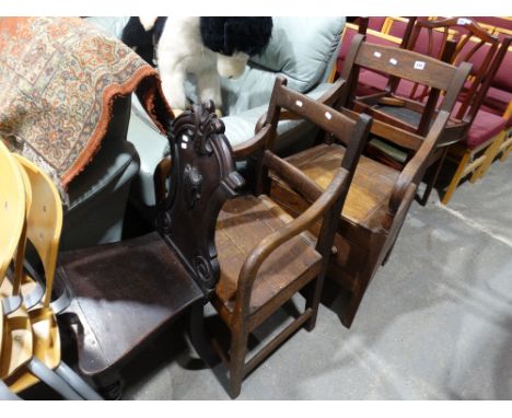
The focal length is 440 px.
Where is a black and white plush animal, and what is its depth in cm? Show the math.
Pixel: (197, 50)
Opposite edges: (128, 45), (267, 44)
Size in the image = sqrt((267 - 128)^2 + (45 - 44)^2) = 139 px
Actual size: about 51.4 cm
Depth = focal length * actual size / size in the image = 440 * 51.4 / 139 = 162.7 cm
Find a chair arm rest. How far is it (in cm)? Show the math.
Pixel: (283, 237)
Opposite edges: (234, 311), (347, 171)
Size in the image = sqrt((347 - 234)^2 + (311 - 171)^2) = 180 px
Actual size: about 42.1 cm
Depth = focal length * actual size / size in the image = 440 * 42.1 / 180 = 102.9 cm
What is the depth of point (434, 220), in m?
2.04
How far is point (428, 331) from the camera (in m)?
1.54
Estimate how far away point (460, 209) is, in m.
2.12
